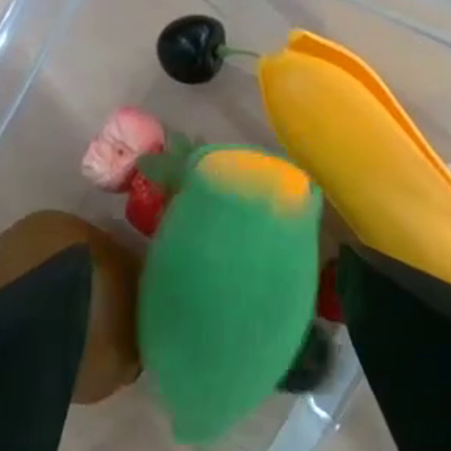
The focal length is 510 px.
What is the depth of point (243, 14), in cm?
19.5
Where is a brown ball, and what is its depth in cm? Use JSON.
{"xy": [43, 237], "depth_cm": 16.2}
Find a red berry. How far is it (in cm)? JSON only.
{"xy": [146, 207], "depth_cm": 16.5}
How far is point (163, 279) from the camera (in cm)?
13.6
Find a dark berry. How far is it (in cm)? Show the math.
Pixel: (191, 47)
Edges: (161, 67), (225, 33)
Span in pixels = √((225 − 161)² + (67 − 33)²) = 72 px
True span ≈ 2.5 cm
Distance = focal length × true span ÷ span in pixels = 510 × 2.5 ÷ 72 = 17.7 cm
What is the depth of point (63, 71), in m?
0.214
